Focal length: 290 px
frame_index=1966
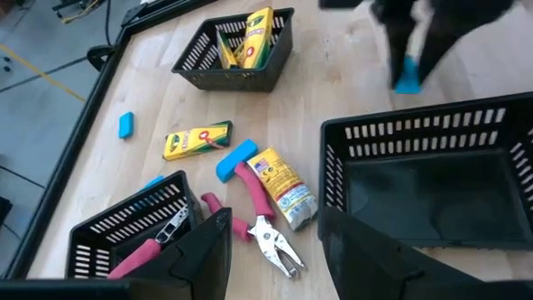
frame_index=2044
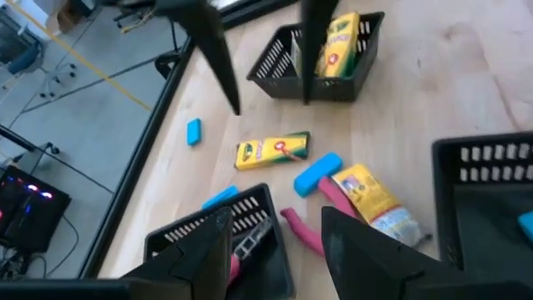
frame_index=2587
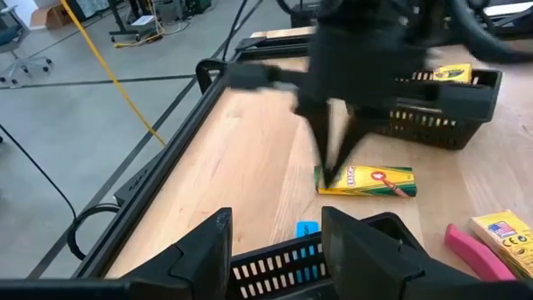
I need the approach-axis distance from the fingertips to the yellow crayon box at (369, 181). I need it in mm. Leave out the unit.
194

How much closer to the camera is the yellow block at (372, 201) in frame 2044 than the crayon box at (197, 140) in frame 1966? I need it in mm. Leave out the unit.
121

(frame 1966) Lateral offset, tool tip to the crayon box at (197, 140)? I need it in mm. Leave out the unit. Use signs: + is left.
78

